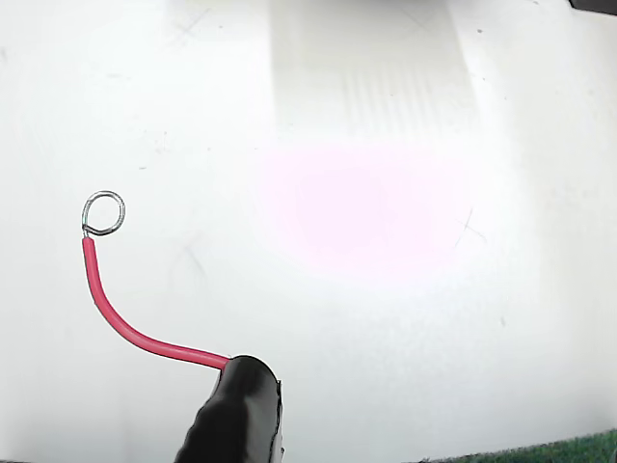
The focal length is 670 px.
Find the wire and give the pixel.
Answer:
(123, 327)

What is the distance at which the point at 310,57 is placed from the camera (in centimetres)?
29.4

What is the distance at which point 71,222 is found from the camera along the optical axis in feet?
0.838

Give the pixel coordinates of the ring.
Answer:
(105, 213)

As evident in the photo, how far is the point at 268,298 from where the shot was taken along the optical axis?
9.68 inches

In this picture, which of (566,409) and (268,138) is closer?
(566,409)

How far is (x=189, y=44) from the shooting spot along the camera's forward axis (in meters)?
0.296

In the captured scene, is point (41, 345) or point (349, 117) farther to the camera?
point (349, 117)

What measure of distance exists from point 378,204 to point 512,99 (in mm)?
85

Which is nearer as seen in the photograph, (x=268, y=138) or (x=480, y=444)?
(x=480, y=444)

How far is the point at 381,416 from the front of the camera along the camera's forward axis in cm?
22.9

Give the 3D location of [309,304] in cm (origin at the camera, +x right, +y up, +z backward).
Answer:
(-0.6, -2.6, -24.6)

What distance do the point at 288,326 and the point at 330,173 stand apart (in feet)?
0.217

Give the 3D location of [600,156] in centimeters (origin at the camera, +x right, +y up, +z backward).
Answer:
(12.5, 3.5, -27.8)

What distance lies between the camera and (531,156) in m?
0.276

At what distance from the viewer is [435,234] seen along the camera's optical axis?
25.9 centimetres

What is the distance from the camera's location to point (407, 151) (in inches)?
10.82

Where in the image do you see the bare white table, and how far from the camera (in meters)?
[386,289], 0.249 meters

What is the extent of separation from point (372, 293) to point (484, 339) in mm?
46

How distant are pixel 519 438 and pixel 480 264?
0.232ft
